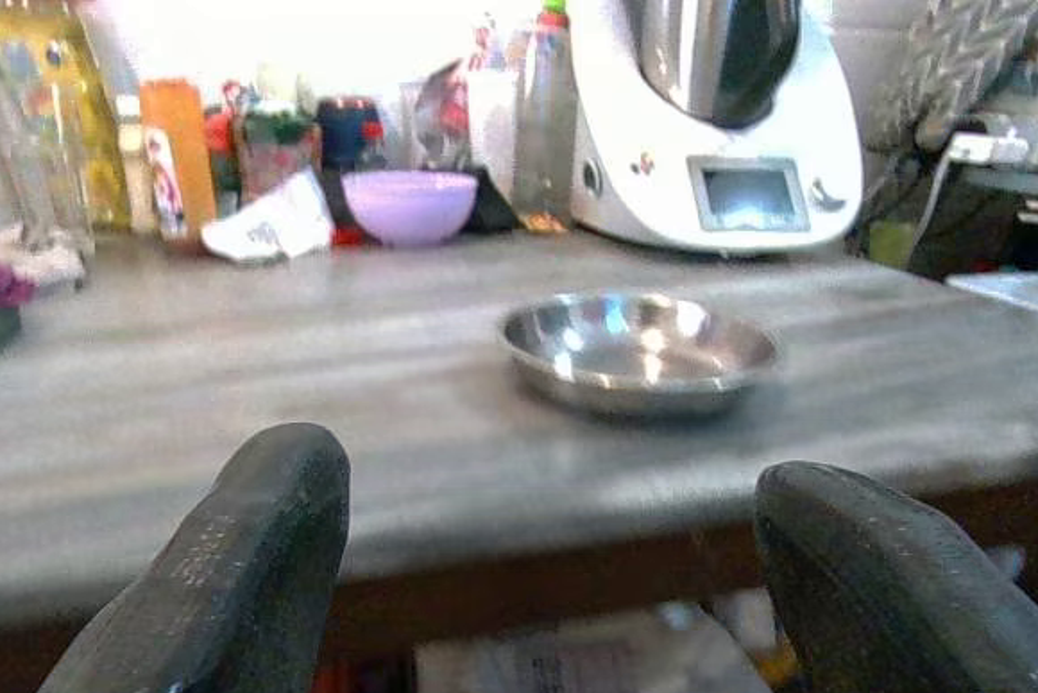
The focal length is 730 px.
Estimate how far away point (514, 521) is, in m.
0.30
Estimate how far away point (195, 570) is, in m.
0.07
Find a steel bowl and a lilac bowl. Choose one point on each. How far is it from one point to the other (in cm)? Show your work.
Steel bowl: at (614, 353), depth ≈ 43.7 cm
Lilac bowl: at (408, 206), depth ≈ 70.8 cm
Gap in the image plane ≈ 23.3 cm
Depth gap = 70.8 - 43.7 = 27.1 cm
Straight-line distance = sqrt(gap in the image plane^2 + depth gap^2) = sqrt(23.3^2 + 27.1^2) = 35.7 cm
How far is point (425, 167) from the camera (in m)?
0.84
